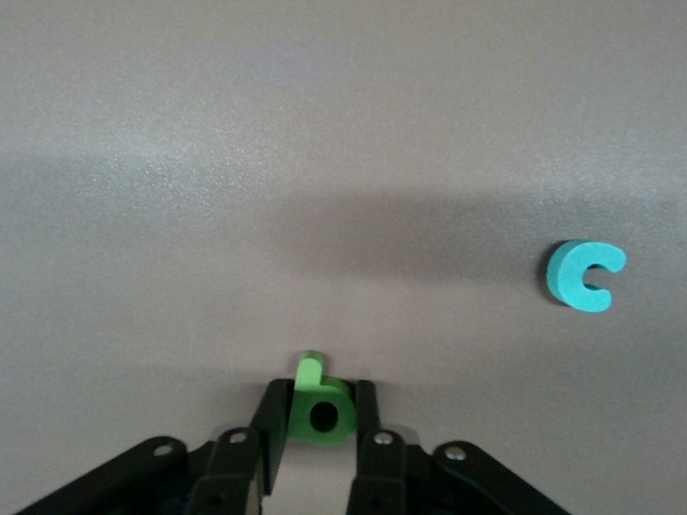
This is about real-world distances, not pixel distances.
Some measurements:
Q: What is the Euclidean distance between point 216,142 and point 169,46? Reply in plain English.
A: From point 216,142 to point 169,46 it is 3.5 cm.
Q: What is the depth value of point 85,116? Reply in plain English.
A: The scene depth at point 85,116 is 14.4 cm.
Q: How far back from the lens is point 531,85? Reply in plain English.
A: Measured from the camera, point 531,85 is 14.2 cm away.
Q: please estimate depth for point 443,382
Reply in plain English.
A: The estimated depth of point 443,382 from the camera is 15.8 cm.
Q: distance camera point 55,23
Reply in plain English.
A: Judging by eye, point 55,23 is 13.9 cm from the camera.
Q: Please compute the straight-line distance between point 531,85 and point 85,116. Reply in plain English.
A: Measured in 3D, the distance from point 531,85 to point 85,116 is 15.5 cm.
